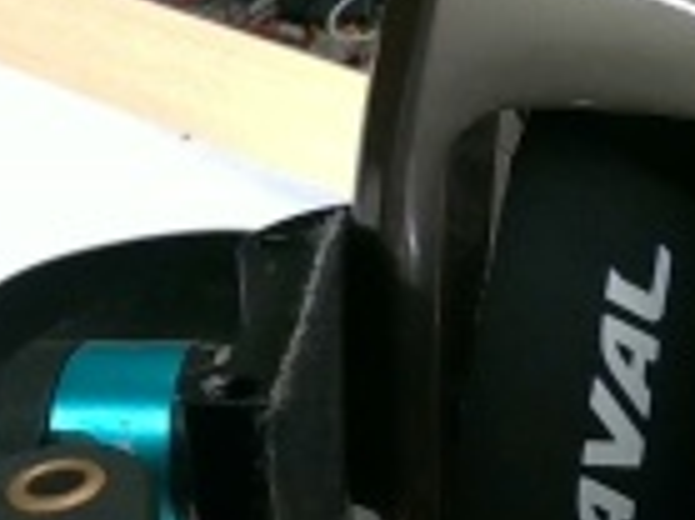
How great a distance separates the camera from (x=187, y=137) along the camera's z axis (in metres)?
0.411

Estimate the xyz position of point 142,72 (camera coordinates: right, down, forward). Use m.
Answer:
(-0.082, -0.077, 0.454)

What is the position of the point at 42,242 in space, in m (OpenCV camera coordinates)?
(-0.101, -0.006, 0.377)

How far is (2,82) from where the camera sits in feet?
1.428

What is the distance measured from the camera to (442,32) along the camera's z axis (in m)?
0.086

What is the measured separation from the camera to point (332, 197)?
1.279 feet

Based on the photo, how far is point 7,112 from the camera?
42.3 cm

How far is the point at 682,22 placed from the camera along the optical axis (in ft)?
0.266

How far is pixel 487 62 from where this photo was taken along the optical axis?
8.5 cm

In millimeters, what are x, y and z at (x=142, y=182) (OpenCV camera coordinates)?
(-71, -28, 395)

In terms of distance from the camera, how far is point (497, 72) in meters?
0.084

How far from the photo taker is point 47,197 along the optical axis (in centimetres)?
39.2
